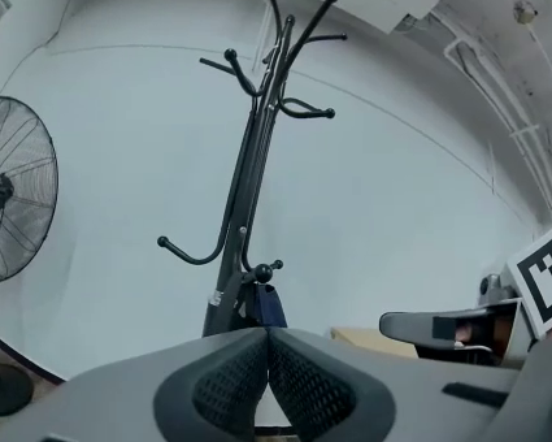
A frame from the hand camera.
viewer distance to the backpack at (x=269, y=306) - 14.1 inches
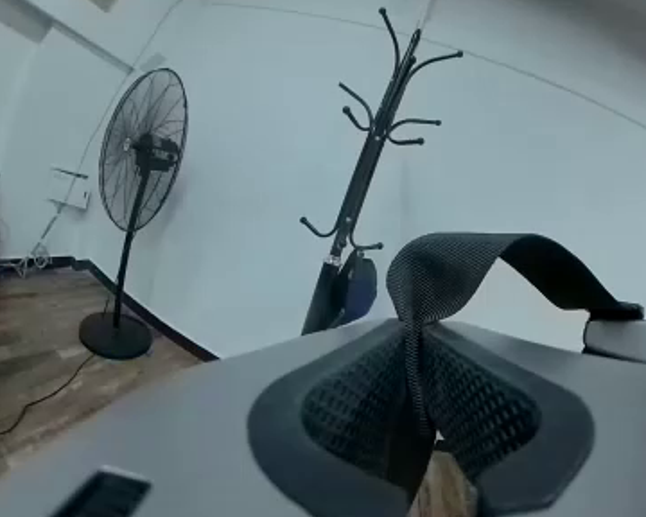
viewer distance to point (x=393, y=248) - 53.4 inches
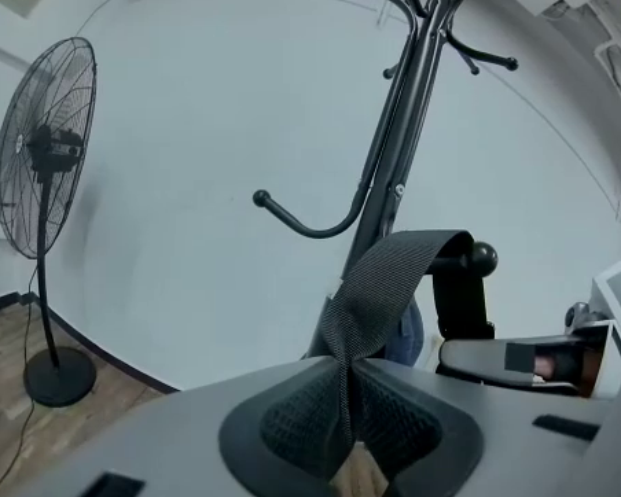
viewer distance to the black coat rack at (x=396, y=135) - 8.3 inches
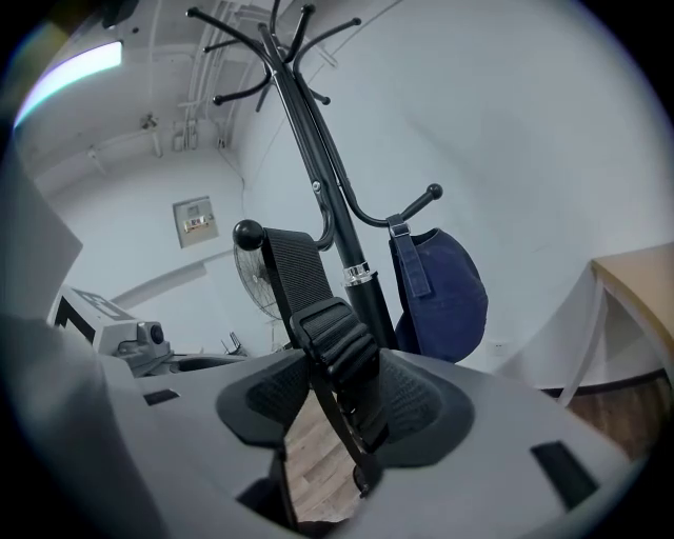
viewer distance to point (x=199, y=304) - 60.6 inches
